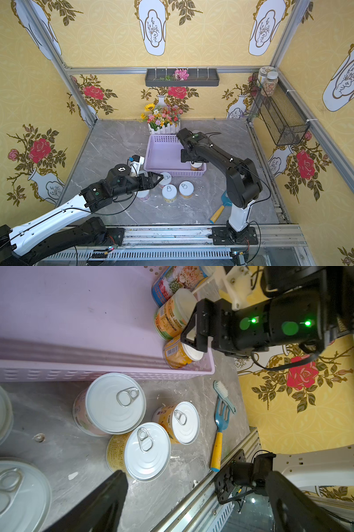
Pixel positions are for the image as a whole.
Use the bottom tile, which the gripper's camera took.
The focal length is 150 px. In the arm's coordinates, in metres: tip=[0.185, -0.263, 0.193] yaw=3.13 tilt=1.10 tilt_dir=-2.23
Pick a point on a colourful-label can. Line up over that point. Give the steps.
Colourful-label can: pixel (179, 279)
Going straight down, the gripper lands at: (93, 463)
Gap right in the image ≈ 0.067 m
Gap up in the image ≈ 0.330 m
Image right, in the arm's axes = (cos(yaw), sin(yaw)) = (cos(3.13), sin(3.13)) = (-1.000, 0.012)
Image up, in the arm's axes = (-sin(yaw), cos(yaw)) = (-0.012, -1.000)
Move = gap right × image right + gap up × image up = 0.067 × (-1.000, 0.012) + 0.330 × (-0.012, -1.000) = (-0.071, -0.329) m
Goal = tip + move = (0.185, -0.263) + (-0.071, -0.329) = (0.114, -0.592) m
Distance to move = √((-0.071)² + (-0.329)²) = 0.337 m
Lined up before the move (within 0.02 m)? 0.337 ≥ 0.02, so no
